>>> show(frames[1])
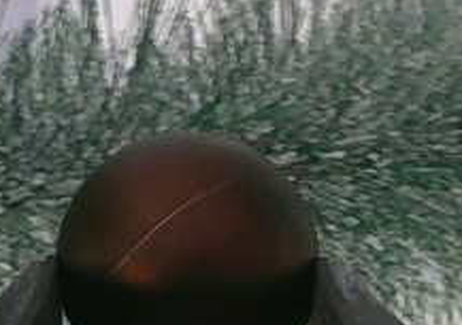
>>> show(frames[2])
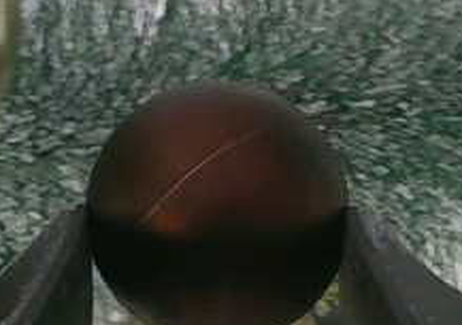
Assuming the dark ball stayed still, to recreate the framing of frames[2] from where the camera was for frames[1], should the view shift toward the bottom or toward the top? toward the bottom
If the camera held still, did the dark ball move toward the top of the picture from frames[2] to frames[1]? no
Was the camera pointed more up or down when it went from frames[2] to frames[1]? up
